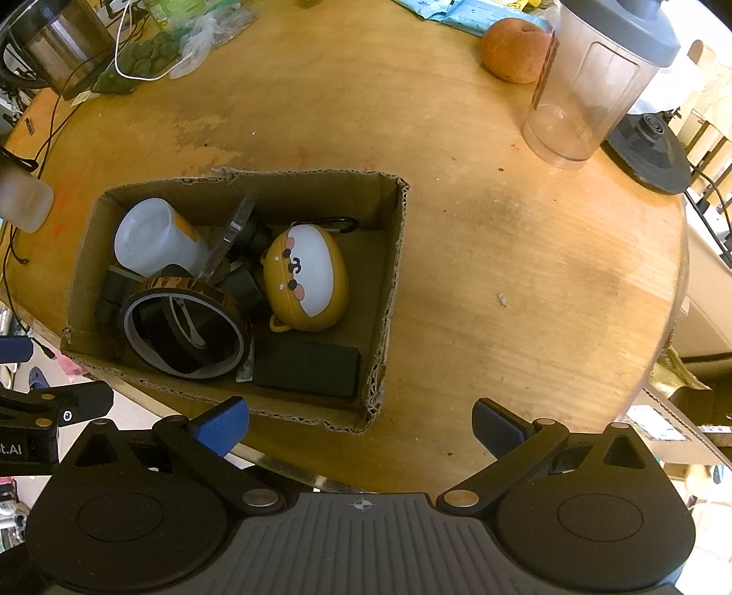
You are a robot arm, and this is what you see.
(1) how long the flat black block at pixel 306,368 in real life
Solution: close to 2.8 inches
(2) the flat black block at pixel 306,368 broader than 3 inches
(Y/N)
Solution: N.
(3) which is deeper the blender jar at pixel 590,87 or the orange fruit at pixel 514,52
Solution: That's the orange fruit.
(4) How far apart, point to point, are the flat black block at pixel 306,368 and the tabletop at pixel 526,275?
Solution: ~6.8 inches
